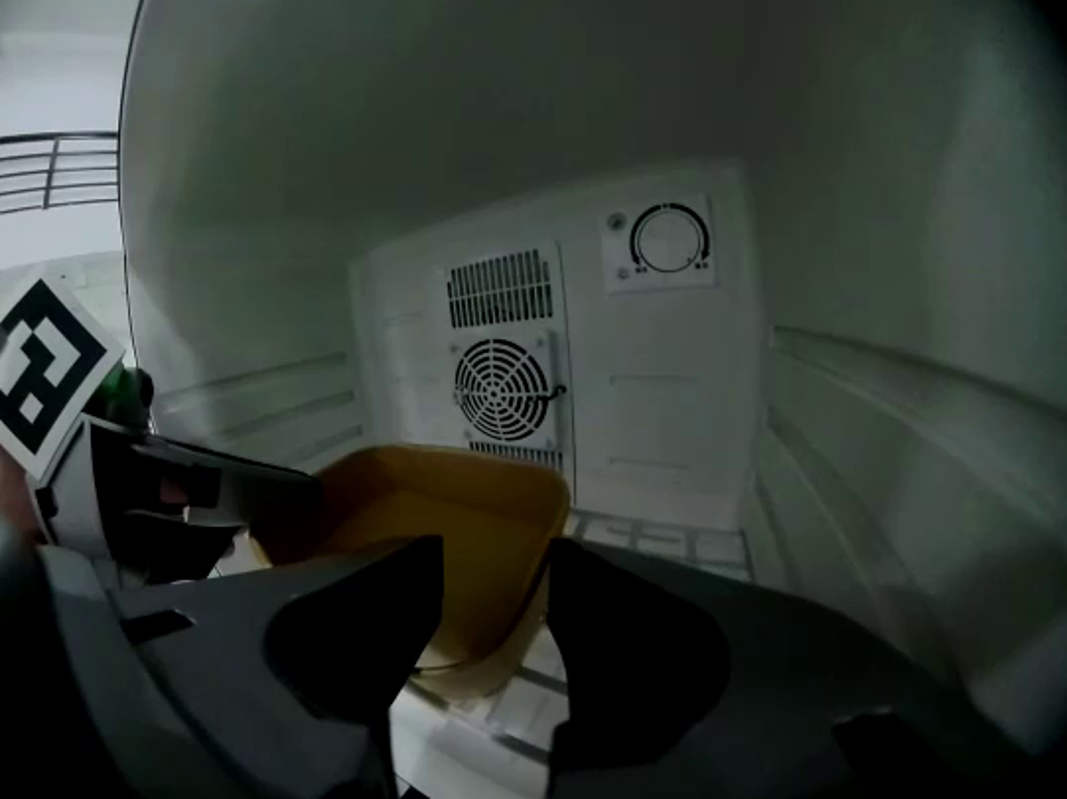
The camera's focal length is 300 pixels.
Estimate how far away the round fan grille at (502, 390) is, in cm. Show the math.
Real size ≈ 8.0 cm
Endpoints: (468, 347), (534, 431)
Size in the image = sqrt((534 - 468)^2 + (431 - 347)^2) = 107 px
Distance from the camera = focal length * real size / size in the image = 300 * 8.0 / 107 = 22.4 cm
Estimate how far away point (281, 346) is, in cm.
23.5
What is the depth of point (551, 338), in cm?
19.8
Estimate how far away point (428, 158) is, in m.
0.147
